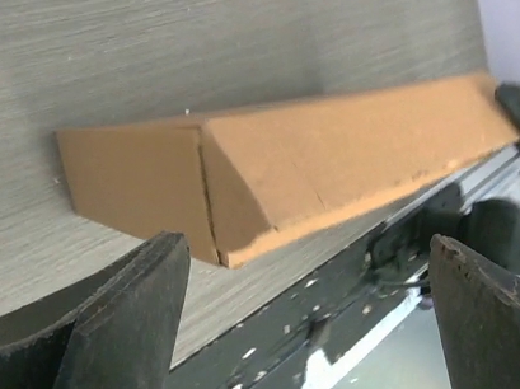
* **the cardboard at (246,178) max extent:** 284 mm.
